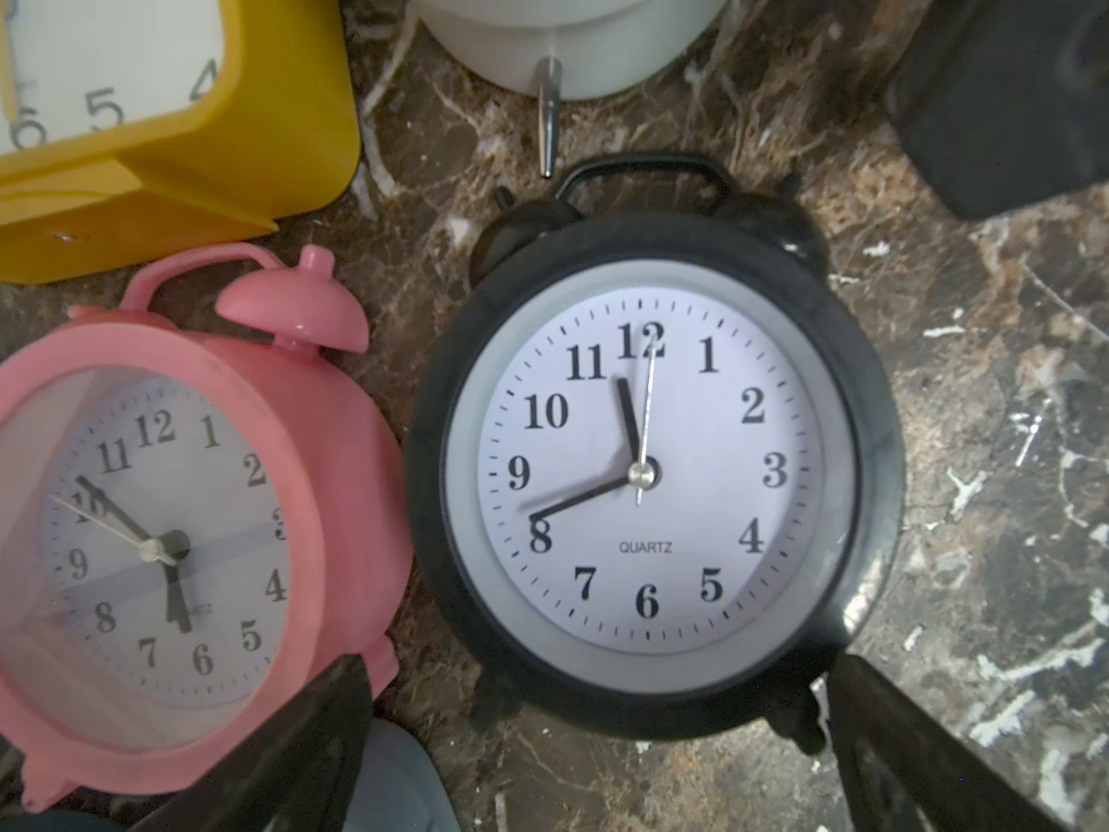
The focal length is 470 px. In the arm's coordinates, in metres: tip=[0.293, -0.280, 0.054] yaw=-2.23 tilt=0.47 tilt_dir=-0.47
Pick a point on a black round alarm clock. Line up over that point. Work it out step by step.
Black round alarm clock: at (655, 440)
Going straight down, the gripper lands at: (604, 658)
Gap right in the image ≈ 0.011 m
Gap up in the image ≈ 0.046 m
Image right, in the arm's axes = (cos(yaw), sin(yaw)) = (cos(-2.23), sin(-2.23)) = (-0.612, -0.790)
Image up, in the arm's axes = (-sin(yaw), cos(yaw)) = (0.790, -0.612)
Move = gap right × image right + gap up × image up = 0.011 × (-0.612, -0.790) + 0.046 × (0.790, -0.612) = (0.030, -0.037) m
Target = tip + move = (0.293, -0.280) + (0.030, -0.037) = (0.323, -0.317) m
Distance to move = √(0.030² + (-0.037)²) = 0.048 m
Lined up already (within 0.02 m)? 0.048 ≥ 0.02, so no
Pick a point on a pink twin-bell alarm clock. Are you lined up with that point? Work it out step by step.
Pink twin-bell alarm clock: at (179, 550)
Going straight down, the gripper lands at: (604, 658)
Gap right in the image ≈ -0.111 m
Gap up in the image ≈ 0.019 m
Image right, in the arm's axes = (cos(yaw), sin(yaw)) = (cos(-2.23), sin(-2.23)) = (-0.612, -0.790)
Image up, in the arm's axes = (-sin(yaw), cos(yaw)) = (0.790, -0.612)
Move = gap right × image right + gap up × image up = -0.111 × (-0.612, -0.790) + 0.019 × (0.790, -0.612) = (0.083, 0.076) m
Target = tip + move = (0.293, -0.280) + (0.083, 0.076) = (0.376, -0.204) m
Distance to move = √(0.083² + 0.076²) = 0.113 m
Lined up (within 0.02 m)? 0.113 ≥ 0.02, so no
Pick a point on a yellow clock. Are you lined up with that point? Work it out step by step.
Yellow clock: at (146, 125)
Going straight down, the gripper lands at: (604, 658)
Gap right in the image ≈ -0.099 m
Gap up in the image ≈ 0.111 m
Image right, in the arm's axes = (cos(yaw), sin(yaw)) = (cos(-2.23), sin(-2.23)) = (-0.612, -0.790)
Image up, in the arm's axes = (-sin(yaw), cos(yaw)) = (0.790, -0.612)
Move = gap right × image right + gap up × image up = -0.099 × (-0.612, -0.790) + 0.111 × (0.790, -0.612) = (0.148, 0.010) m
Target = tip + move = (0.293, -0.280) + (0.148, 0.010) = (0.441, -0.270) m
Distance to move = √(0.148² + 0.010²) = 0.148 m
Lined up (within 0.02 m)? 0.148 ≥ 0.02, so no
